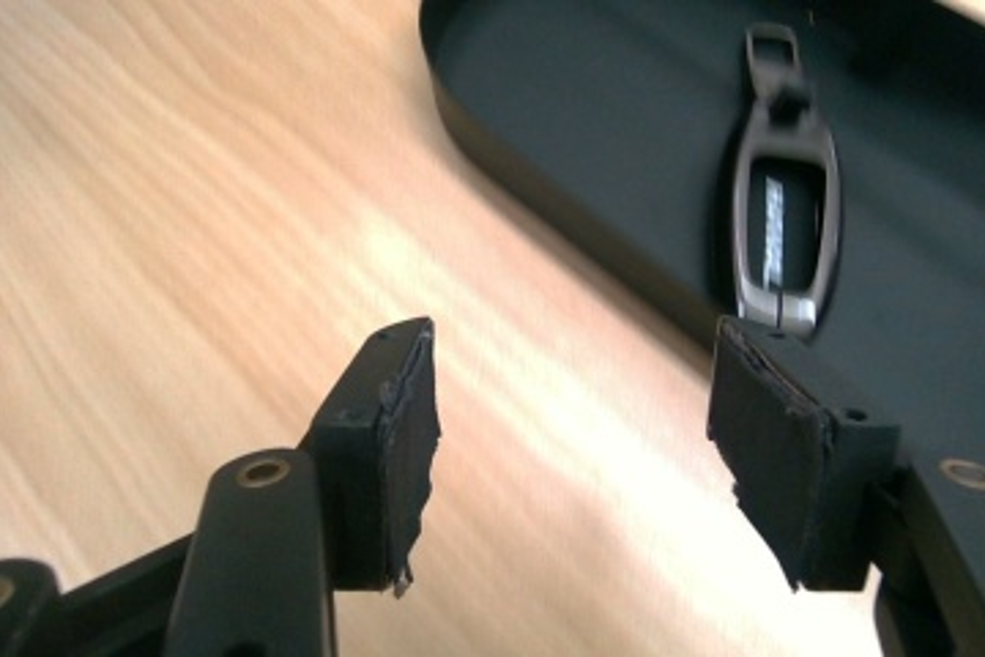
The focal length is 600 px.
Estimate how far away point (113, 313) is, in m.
0.21
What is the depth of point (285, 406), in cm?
19.2
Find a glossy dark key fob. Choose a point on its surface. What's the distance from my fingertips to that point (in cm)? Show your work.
Where the fingertips would meet: at (571, 362), depth ≈ 11.2 cm
Glossy dark key fob: at (789, 217), depth ≈ 20.5 cm
Ahead = object depth - fingertip depth = 20.5 - 11.2 = 9.3 cm
Right of the fingertips ≈ 8.3 cm
Down from the fingertips ≈ -4.5 cm
Straight-line distance = √(ahead² + right² + down²) = √(9.3² + 8.3² + (-4.5)²) = 13.3 cm
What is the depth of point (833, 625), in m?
0.16
